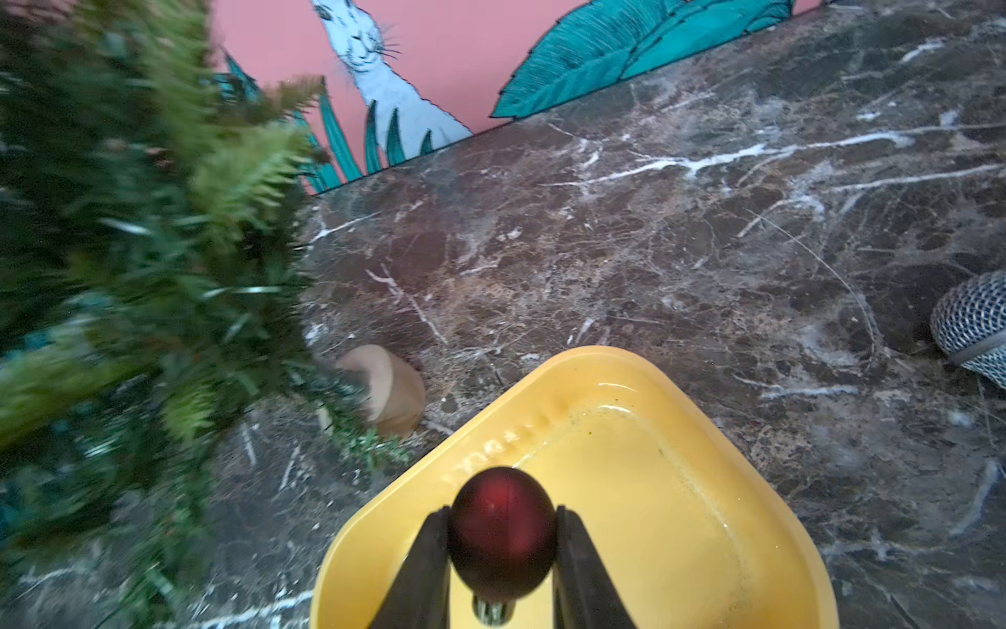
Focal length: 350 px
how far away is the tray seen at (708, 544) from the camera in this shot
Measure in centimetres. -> 19.8cm from the camera.
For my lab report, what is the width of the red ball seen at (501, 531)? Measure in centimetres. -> My estimate is 2.5cm.
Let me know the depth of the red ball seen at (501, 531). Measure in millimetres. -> I'd say 78mm.
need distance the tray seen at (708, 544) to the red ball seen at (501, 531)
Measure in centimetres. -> Somewhere around 18.4cm.
